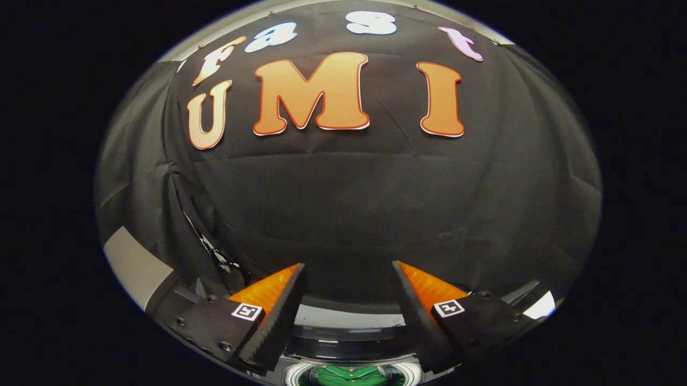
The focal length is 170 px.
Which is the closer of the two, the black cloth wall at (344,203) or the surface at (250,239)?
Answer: black cloth wall at (344,203)
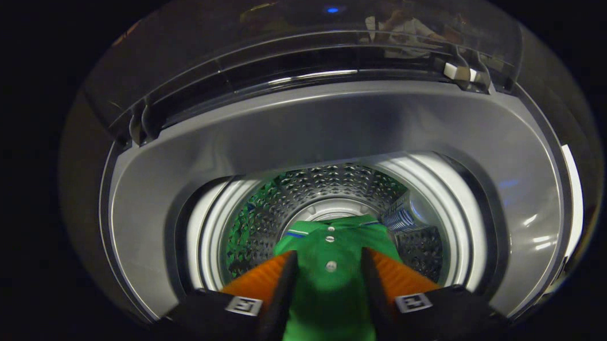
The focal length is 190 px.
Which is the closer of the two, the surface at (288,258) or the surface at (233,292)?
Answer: surface at (233,292)
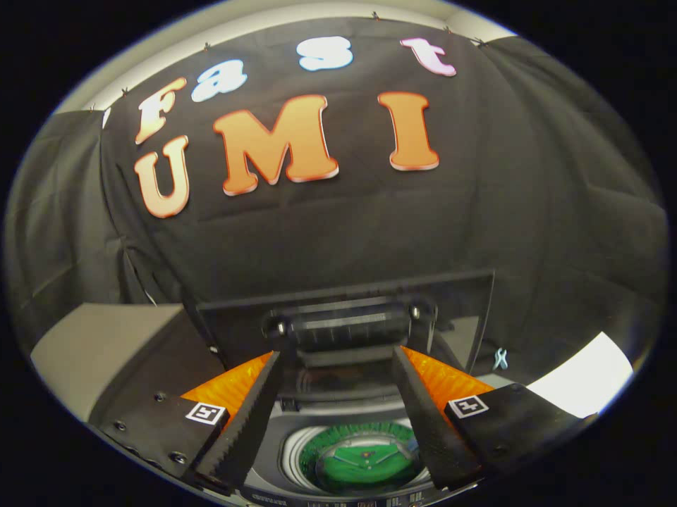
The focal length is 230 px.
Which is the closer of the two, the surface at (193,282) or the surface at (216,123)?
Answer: surface at (216,123)
